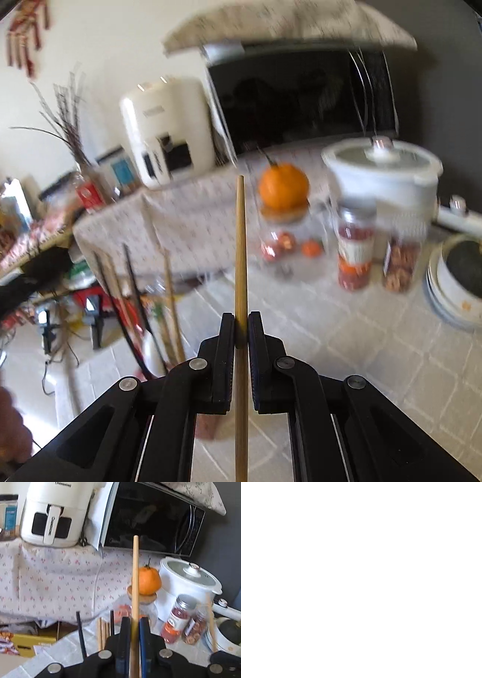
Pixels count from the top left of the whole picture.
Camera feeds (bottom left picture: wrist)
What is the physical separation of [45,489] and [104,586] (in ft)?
1.397

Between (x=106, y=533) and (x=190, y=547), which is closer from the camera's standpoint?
(x=106, y=533)

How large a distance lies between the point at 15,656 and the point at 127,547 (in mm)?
622

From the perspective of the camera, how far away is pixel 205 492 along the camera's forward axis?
54.6cm

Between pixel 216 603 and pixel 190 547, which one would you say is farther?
pixel 190 547

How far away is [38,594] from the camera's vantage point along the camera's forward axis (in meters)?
0.531

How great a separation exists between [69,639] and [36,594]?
0.243 meters

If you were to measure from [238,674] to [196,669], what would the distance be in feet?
0.324

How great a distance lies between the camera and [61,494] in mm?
433

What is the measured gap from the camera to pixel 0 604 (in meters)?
0.458

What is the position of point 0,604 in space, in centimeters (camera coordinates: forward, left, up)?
(45.8, 42.8, -8.5)

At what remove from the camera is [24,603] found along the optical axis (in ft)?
1.658

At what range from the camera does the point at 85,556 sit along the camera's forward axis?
560 millimetres

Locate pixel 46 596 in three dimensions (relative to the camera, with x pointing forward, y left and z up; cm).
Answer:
(54.9, 26.8, -5.8)

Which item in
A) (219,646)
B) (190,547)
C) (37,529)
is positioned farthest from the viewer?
(190,547)

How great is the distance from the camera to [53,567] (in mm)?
526

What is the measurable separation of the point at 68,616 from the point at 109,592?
0.193 m

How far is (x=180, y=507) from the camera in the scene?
576mm

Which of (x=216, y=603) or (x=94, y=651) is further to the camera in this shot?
(x=216, y=603)

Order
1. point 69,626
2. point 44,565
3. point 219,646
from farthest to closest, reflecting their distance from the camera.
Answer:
point 69,626, point 44,565, point 219,646

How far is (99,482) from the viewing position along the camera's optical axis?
53.2 cm

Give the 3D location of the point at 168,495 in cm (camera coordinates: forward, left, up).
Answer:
(52.4, -16.9, 31.0)

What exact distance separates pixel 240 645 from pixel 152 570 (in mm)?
376
